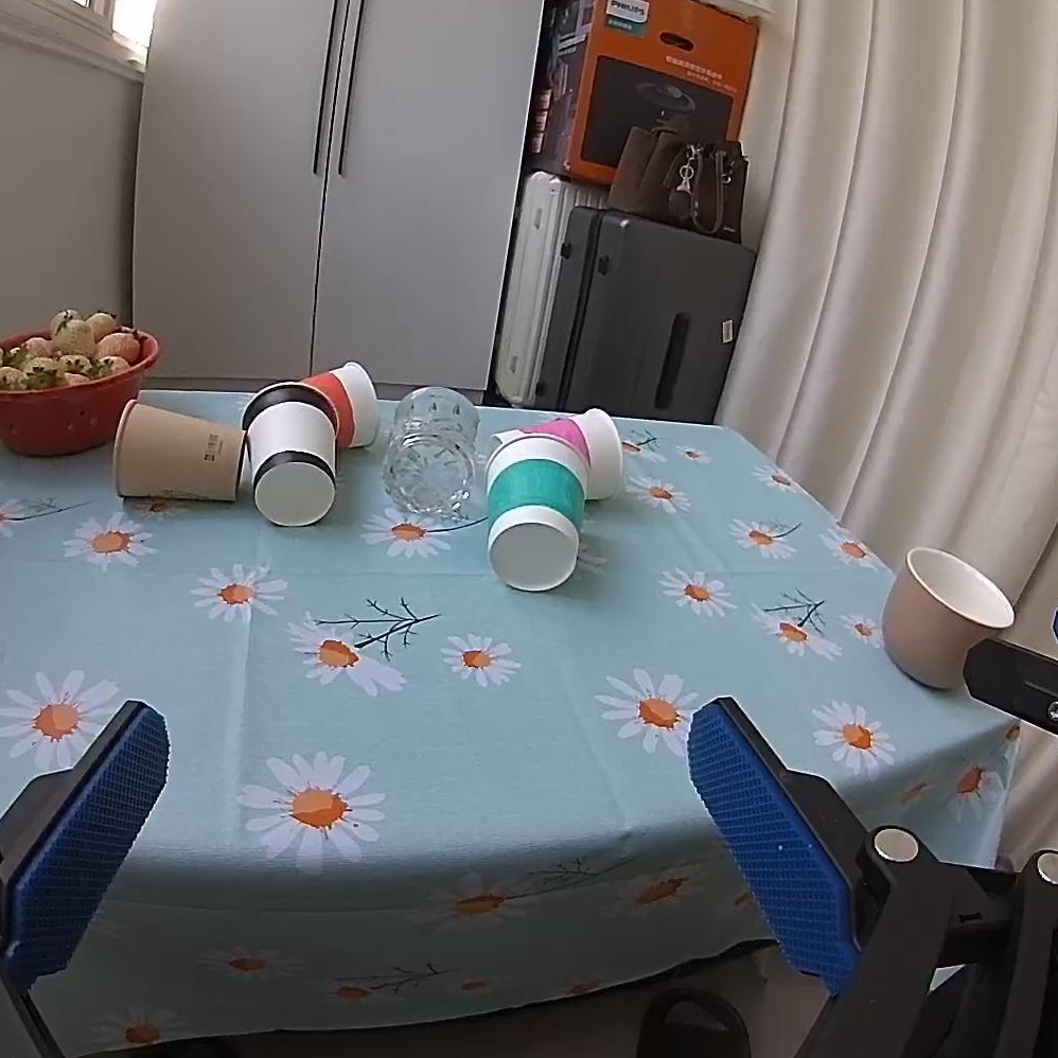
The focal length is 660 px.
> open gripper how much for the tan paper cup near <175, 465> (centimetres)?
6.0
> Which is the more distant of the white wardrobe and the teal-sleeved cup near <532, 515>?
white wardrobe
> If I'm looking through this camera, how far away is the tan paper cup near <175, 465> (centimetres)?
41.8
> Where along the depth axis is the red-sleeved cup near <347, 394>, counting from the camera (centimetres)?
51.0
